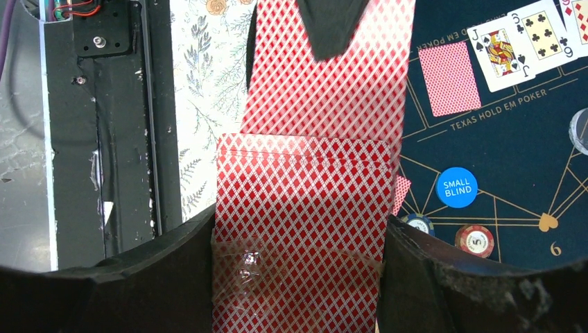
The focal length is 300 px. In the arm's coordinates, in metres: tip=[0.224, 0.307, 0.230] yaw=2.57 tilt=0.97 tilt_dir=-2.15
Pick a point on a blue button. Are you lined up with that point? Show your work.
Blue button: at (456, 182)
Going straight down, the gripper lands at: (295, 206)
Offset right in the image ≈ 0.196 m
Offset up in the image ≈ 0.021 m
Image right, in the arm's axes = (cos(yaw), sin(yaw)) = (cos(2.57), sin(2.57)) = (-0.841, 0.541)
Image up, in the arm's axes = (-sin(yaw), cos(yaw)) = (-0.541, -0.841)
Move = offset right × image right + offset up × image up = 0.196 × (-0.841, 0.541) + 0.021 × (-0.541, -0.841) = (-0.176, 0.088) m
Goal = tip + move = (0.224, 0.307) + (-0.176, 0.088) = (0.048, 0.395) m
Distance to move = √((-0.176)² + 0.088²) = 0.197 m
Lined up (within 0.02 m)? 0.197 ≥ 0.02, so no
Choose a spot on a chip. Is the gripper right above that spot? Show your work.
Chip: at (474, 238)
Going straight down, the gripper lands at: (295, 206)
Offset right in the image ≈ 0.210 m
Offset up in the image ≈ -0.047 m
Image right, in the arm's axes = (cos(yaw), sin(yaw)) = (cos(2.57), sin(2.57)) = (-0.841, 0.541)
Image up, in the arm's axes = (-sin(yaw), cos(yaw)) = (-0.541, -0.841)
Move = offset right × image right + offset up × image up = 0.210 × (-0.841, 0.541) + (-0.047) × (-0.541, -0.841) = (-0.151, 0.153) m
Goal = tip + move = (0.224, 0.307) + (-0.151, 0.153) = (0.073, 0.460) m
Distance to move = √((-0.151)² + 0.153²) = 0.215 m
Lined up (within 0.02 m)? 0.215 ≥ 0.02, so no
